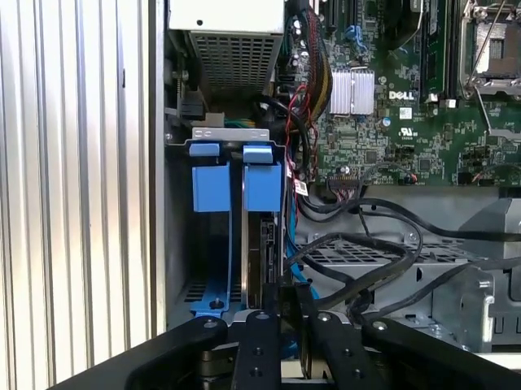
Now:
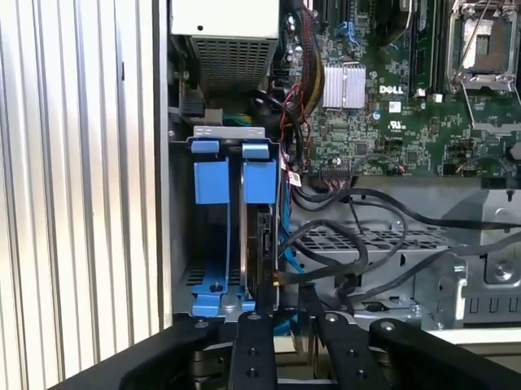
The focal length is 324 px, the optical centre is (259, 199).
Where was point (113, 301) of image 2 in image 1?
[109, 317]
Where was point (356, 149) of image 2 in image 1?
[365, 158]
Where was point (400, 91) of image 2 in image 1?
[410, 97]
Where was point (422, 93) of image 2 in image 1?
[435, 99]
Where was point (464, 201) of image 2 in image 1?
[483, 211]
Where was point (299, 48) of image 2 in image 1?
[305, 53]
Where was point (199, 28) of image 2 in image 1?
[199, 22]
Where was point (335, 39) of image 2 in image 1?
[342, 44]
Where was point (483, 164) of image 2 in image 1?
[500, 173]
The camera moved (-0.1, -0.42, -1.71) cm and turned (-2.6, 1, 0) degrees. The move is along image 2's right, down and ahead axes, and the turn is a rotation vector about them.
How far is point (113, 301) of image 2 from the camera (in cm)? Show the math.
Same point in image 1: (109, 317)
Lens distortion: small
With the camera's turn undone = (109, 317) rotated by (2.6, -1, 0) degrees = (104, 301)
Shift in x = 104 − 113 = -9 px, too small to triangulate
Depth ≈ 35.4 cm
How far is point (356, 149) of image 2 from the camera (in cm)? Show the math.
Same point in image 1: (365, 158)
Lens distortion: small
With the camera's turn undone = (365, 158) rotated by (2.6, -1, 0) degrees = (359, 143)
Shift in y = 143 − 149 = -6 px, too small to triangulate
Depth ≈ 34.3 cm
